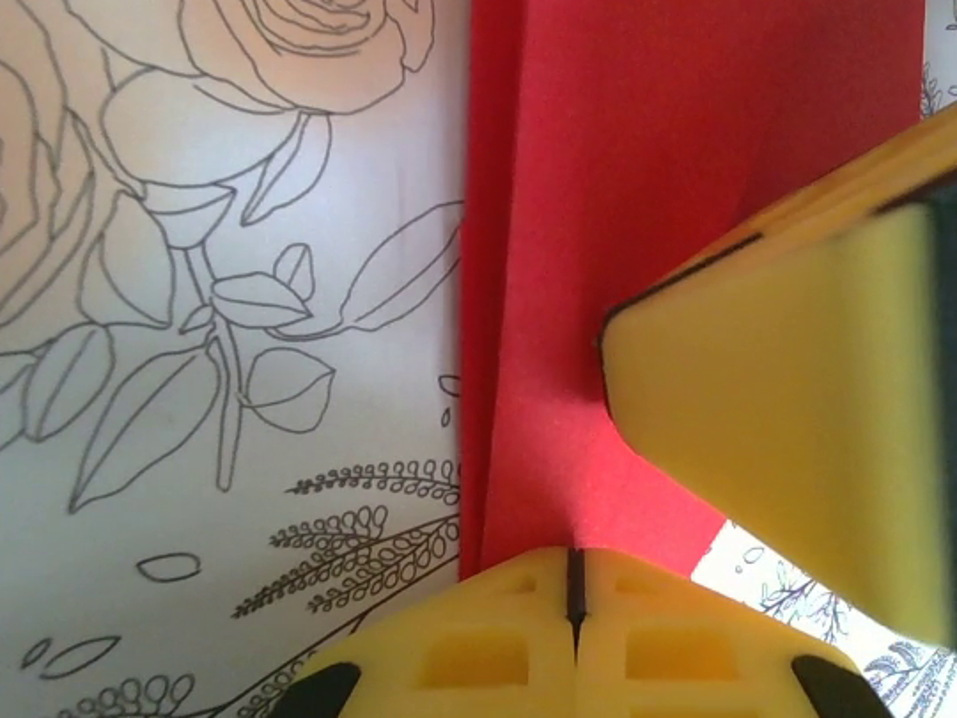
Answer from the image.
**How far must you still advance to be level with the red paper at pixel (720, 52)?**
3.8 centimetres

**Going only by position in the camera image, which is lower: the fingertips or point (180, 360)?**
The fingertips

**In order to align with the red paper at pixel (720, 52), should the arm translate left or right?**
Right

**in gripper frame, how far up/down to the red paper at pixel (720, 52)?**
Up 6.4 centimetres

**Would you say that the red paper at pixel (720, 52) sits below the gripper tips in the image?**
No

